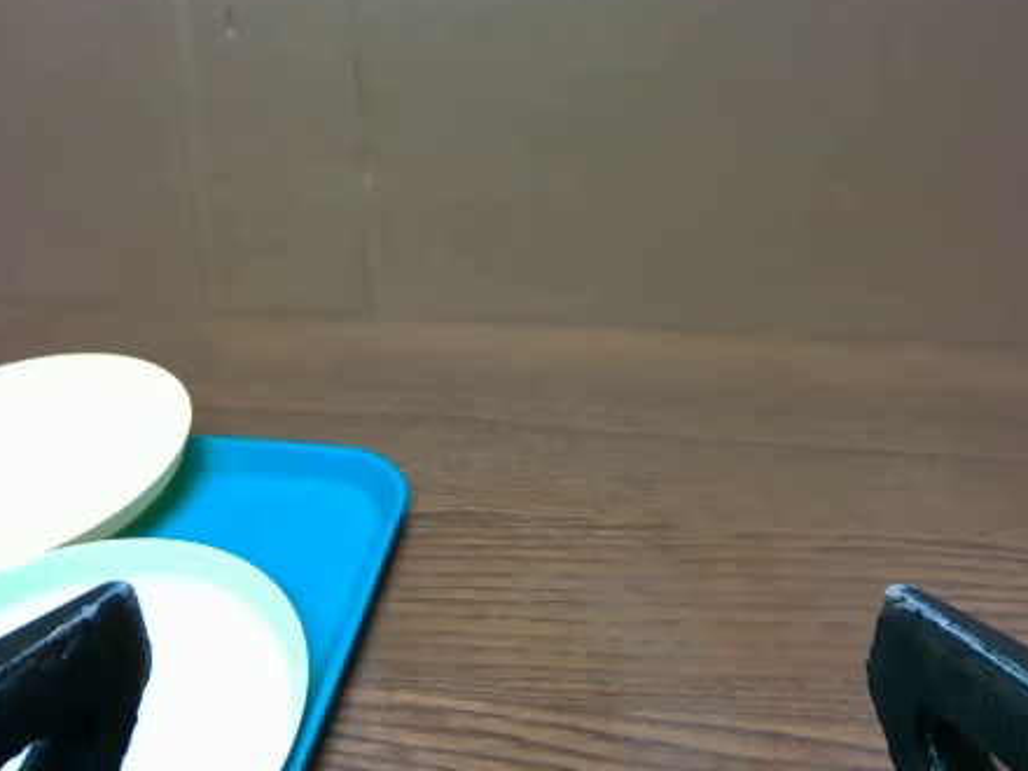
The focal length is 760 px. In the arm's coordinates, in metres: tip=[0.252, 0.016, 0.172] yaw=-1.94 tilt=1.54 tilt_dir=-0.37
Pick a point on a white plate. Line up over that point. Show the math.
White plate: pixel (5, 468)
Going straight down, the gripper lands: below the picture
Gap right in the picture ≈ -0.280 m
Gap up in the picture ≈ 0.279 m
Picture right, in the arm's axes = (cos(yaw), sin(yaw)) = (cos(-1.94), sin(-1.94)) = (-0.361, -0.933)
Picture up, in the arm's axes = (-sin(yaw), cos(yaw)) = (0.933, -0.361)
Move = gap right × picture right + gap up × picture up = -0.280 × (-0.361, -0.933) + 0.279 × (0.933, -0.361) = (0.361, 0.161) m
Target = tip + move = (0.252, 0.016) + (0.361, 0.161) = (0.613, 0.177) m
Length of the move = √(0.361² + 0.161²) = 0.395 m
Already lined up (within 0.02 m)? 0.395 ≥ 0.02, so no
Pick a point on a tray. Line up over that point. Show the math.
Tray: pixel (295, 505)
Going straight down, the gripper lands: below the picture
Gap right in the picture ≈ -0.111 m
Gap up in the picture ≈ 0.256 m
Picture right, in the arm's axes = (cos(yaw), sin(yaw)) = (cos(-1.94), sin(-1.94)) = (-0.361, -0.933)
Picture up, in the arm's axes = (-sin(yaw), cos(yaw)) = (0.933, -0.361)
Move = gap right × picture right + gap up × picture up = -0.111 × (-0.361, -0.933) + 0.256 × (0.933, -0.361) = (0.279, 0.011) m
Target = tip + move = (0.252, 0.016) + (0.279, 0.011) = (0.531, 0.027) m
Length of the move = √(0.279² + 0.011²) = 0.279 m
Already lined up (within 0.02 m)? 0.279 ≥ 0.02, so no
